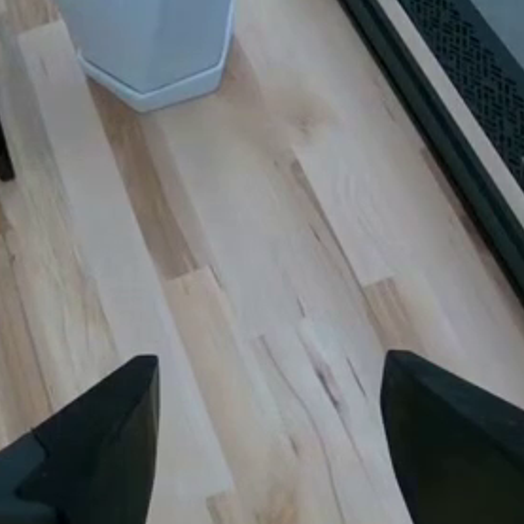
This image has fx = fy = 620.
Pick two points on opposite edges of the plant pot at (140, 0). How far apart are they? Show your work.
Real size ≈ 11.7 cm
Edges: (65, 21), (231, 21)
Size in the image = 231 − 65 = 166 px
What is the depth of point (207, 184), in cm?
46.9
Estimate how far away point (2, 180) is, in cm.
48.0
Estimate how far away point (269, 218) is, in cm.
45.5
